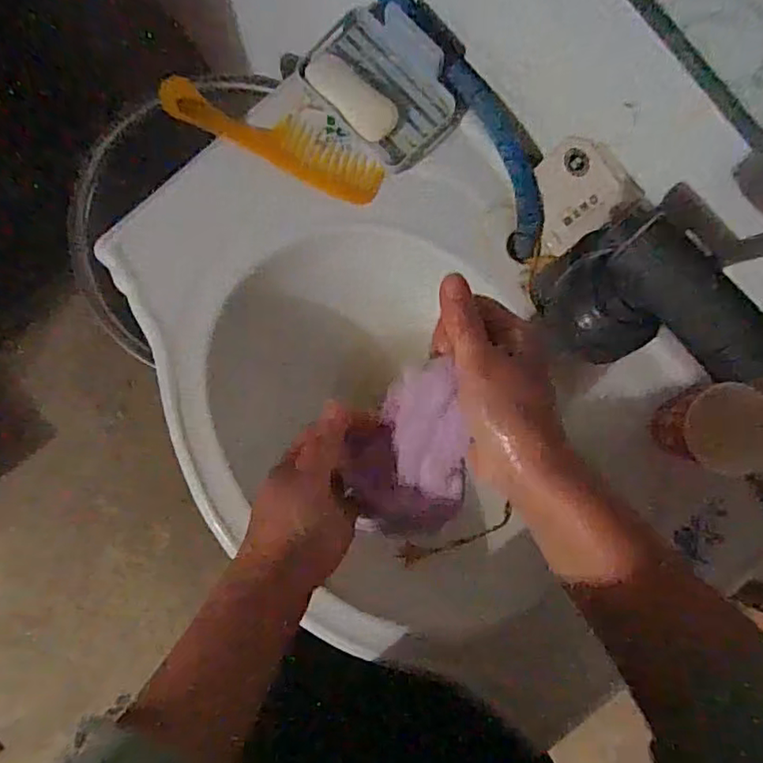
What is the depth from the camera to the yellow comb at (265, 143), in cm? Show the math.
Edge pixels: (161, 83), (378, 191)
Actual size parallel to the image plane ≈ 21.5 cm
Size in pixels = √((378 − 161)² + (191 − 83)²) = 242 px
Focal length ≈ 590 px
Distance = focal length × actual size / size in pixels = 590 × 21.5 / 242 = 52.4 cm
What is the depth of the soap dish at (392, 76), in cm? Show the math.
Edge pixels: (329, 31), (439, 142)
Actual size parallel to the image plane ≈ 13.7 cm
Size in pixels = √((439 − 329)² + (142 − 31)²) = 156 px
Distance = focal length × actual size / size in pixels = 590 × 13.7 / 156 = 51.8 cm
